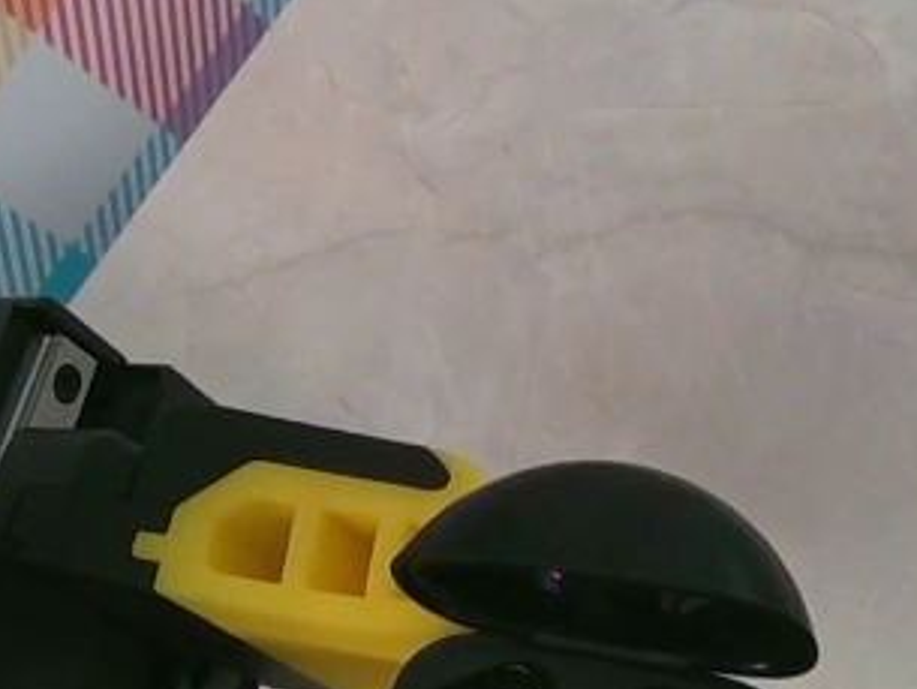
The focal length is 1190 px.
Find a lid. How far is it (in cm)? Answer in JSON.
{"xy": [626, 561], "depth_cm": 12.0}
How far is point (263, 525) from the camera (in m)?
0.151
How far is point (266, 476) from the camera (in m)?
0.150
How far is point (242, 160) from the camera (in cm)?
60.1
